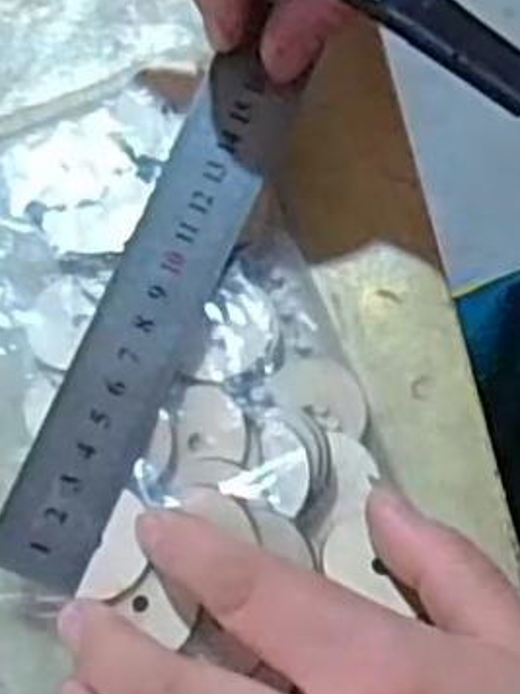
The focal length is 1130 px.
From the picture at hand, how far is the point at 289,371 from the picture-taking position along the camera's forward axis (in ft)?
1.114

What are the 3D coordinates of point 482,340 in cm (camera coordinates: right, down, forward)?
(10.3, -0.3, 52.2)

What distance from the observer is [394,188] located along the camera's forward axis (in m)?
0.365

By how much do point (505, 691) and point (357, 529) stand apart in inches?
2.83

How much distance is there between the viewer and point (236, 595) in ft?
0.903

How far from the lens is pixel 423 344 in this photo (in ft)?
1.135

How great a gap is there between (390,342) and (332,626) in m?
0.111

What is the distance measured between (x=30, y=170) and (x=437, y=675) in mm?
209

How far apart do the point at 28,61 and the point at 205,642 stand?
0.662 feet

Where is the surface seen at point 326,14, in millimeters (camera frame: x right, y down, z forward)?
(19, -92, 331)

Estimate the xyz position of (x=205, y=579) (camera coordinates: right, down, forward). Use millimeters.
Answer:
(-14, 60, 284)

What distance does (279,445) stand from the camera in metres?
0.318

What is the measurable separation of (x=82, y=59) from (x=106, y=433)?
0.441 feet

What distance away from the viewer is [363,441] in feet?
1.088

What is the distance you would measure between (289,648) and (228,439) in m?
0.074

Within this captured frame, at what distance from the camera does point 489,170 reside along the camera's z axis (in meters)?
1.192

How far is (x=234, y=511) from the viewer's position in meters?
0.310

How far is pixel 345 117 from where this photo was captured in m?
0.370
